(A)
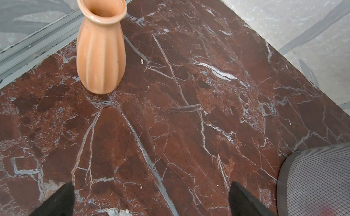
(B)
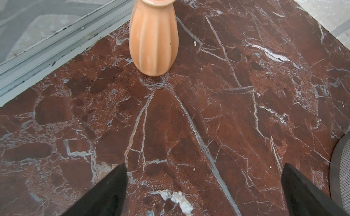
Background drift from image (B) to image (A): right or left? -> left
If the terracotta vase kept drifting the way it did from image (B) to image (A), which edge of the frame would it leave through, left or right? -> left
